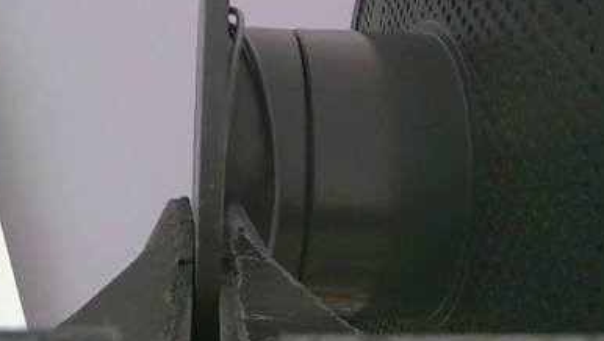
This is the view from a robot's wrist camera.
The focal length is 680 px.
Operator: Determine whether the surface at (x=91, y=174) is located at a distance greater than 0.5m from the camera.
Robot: Yes.
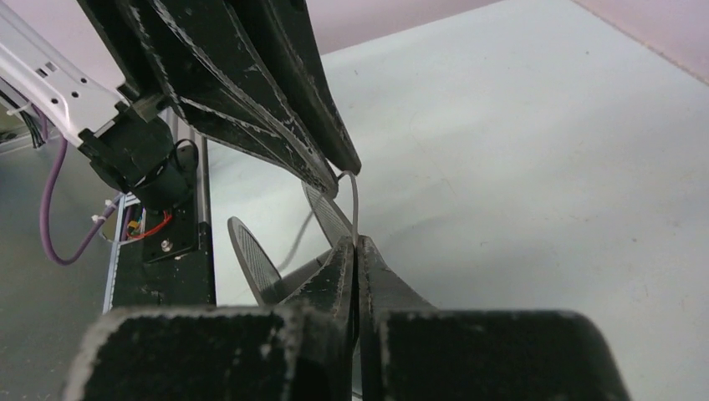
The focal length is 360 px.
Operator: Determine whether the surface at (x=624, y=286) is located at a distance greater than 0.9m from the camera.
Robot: No.
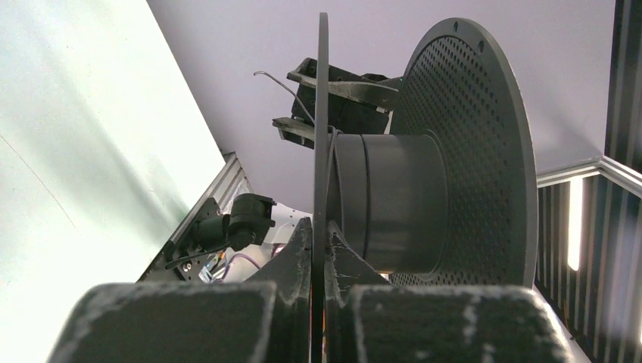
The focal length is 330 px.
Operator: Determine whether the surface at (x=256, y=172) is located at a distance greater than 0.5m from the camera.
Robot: Yes.
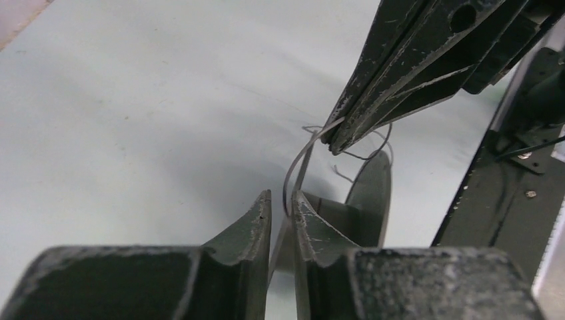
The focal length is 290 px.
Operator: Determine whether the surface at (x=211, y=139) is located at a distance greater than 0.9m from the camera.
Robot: No.
